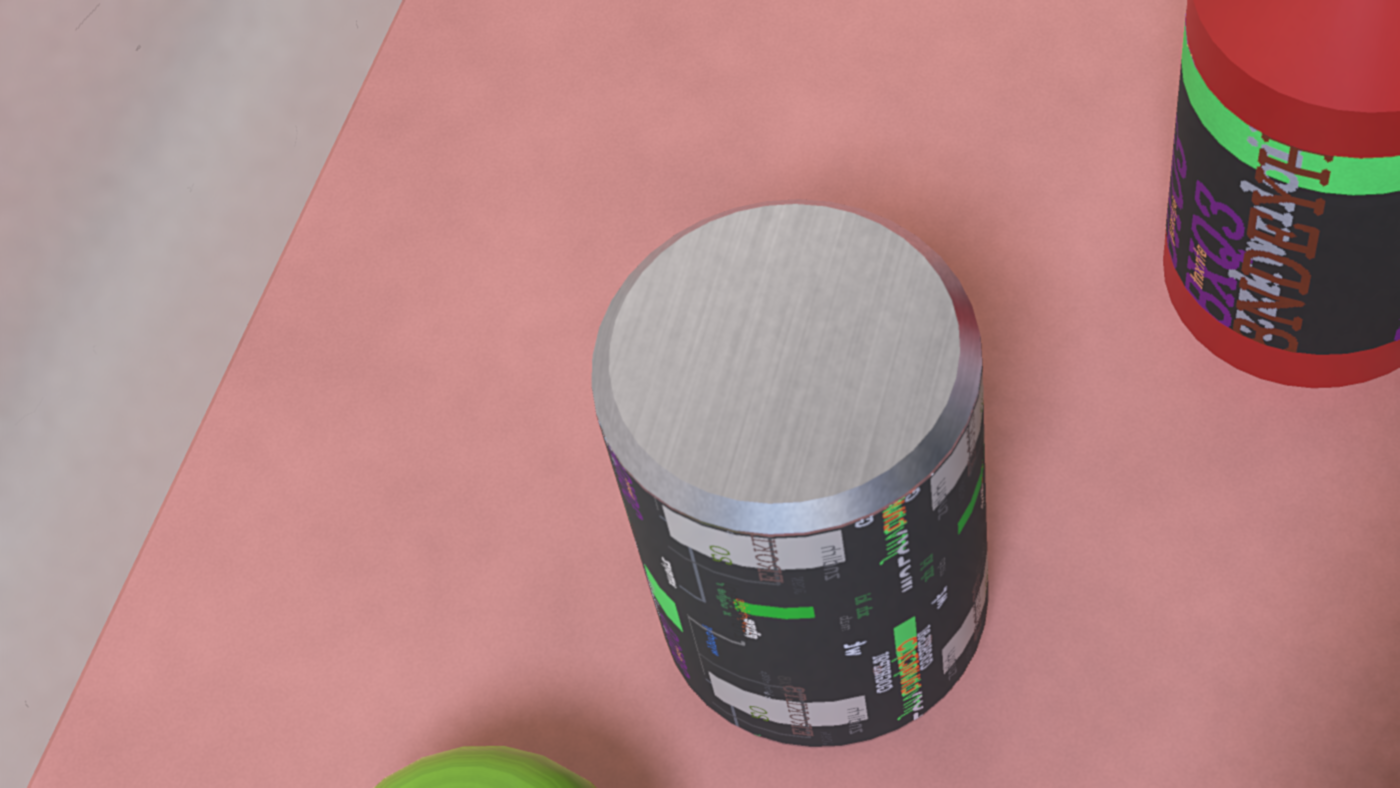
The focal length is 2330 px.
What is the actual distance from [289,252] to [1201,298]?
0.23 m

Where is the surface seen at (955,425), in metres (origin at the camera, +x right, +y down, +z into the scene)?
(0.047, 0.006, 0.427)

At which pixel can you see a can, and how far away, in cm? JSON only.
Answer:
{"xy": [802, 466], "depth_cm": 42.3}

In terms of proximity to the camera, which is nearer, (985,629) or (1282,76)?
(1282,76)

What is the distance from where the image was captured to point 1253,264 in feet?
1.68

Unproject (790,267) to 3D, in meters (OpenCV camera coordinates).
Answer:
(0.017, -0.024, 0.446)

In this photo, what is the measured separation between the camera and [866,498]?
421 millimetres

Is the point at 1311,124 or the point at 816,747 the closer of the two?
the point at 1311,124

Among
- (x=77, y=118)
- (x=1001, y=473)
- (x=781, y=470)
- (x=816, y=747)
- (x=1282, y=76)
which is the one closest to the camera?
(x=781, y=470)

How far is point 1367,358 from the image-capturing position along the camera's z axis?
53.4cm

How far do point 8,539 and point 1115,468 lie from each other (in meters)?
0.28

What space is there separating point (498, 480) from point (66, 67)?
0.15 metres

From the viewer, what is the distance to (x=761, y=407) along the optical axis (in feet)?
1.41

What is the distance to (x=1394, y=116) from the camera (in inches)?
17.92

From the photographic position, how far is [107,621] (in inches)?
21.70

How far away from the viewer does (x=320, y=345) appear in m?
0.58

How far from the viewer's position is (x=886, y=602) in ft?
1.49

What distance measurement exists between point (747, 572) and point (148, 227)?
0.867 feet
